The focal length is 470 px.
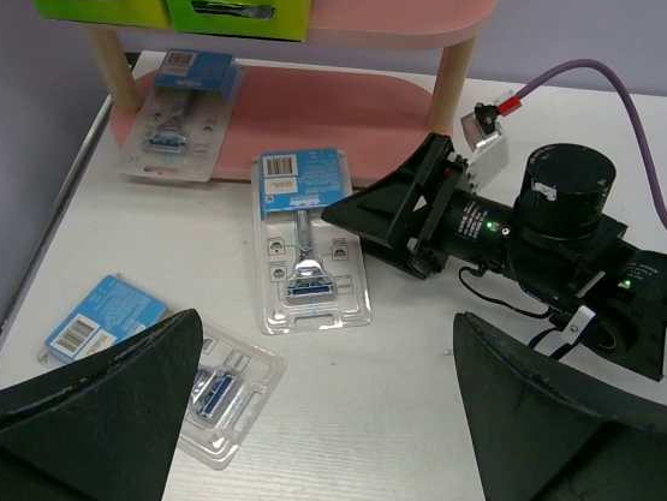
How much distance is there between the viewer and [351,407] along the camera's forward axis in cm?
39.8

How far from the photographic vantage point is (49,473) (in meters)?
0.074

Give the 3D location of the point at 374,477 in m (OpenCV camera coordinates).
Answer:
(0.032, 0.180, 0.367)

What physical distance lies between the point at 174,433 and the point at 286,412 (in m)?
0.282

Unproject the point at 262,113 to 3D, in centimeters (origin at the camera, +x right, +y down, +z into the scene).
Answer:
(-8.2, -15.9, 55.7)

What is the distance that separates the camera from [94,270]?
463mm

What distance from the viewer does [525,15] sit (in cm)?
58.7

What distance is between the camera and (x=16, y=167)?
491 millimetres

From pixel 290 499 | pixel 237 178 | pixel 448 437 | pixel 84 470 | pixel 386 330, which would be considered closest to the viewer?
pixel 84 470

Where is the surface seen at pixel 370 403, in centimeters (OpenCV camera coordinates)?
(3.2, 13.1, 40.1)

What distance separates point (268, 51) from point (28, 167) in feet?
1.084

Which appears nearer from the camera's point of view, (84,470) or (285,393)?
(84,470)

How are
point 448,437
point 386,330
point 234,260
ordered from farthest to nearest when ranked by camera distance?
1. point 234,260
2. point 386,330
3. point 448,437

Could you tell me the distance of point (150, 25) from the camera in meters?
0.373

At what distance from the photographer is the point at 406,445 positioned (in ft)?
1.252

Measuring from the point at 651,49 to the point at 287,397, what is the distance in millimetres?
631

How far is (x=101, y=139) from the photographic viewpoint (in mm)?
561

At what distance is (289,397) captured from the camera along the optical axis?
401 mm

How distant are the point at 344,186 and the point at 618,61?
0.439m

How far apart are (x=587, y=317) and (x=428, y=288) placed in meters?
0.174

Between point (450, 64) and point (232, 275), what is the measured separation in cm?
30.5

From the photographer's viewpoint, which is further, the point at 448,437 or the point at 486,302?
the point at 486,302

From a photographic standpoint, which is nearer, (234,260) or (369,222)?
(369,222)
